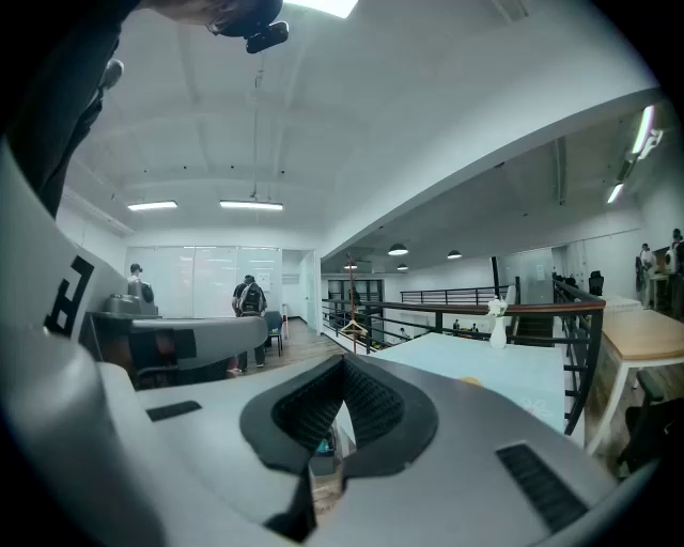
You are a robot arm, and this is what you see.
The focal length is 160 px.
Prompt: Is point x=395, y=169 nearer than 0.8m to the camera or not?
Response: No

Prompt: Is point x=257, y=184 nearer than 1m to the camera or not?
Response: No

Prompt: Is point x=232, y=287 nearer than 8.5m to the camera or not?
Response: Yes

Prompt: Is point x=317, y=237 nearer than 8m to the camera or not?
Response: Yes

